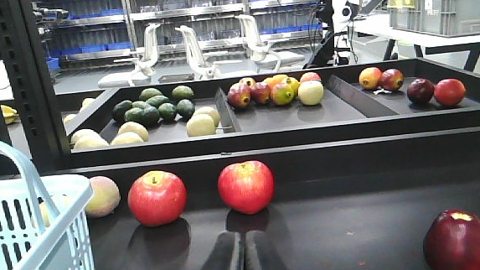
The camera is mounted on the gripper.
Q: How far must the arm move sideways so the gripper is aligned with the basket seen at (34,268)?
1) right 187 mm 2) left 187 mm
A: 2)
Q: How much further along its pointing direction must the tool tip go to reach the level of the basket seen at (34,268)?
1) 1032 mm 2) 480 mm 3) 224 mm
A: 3)
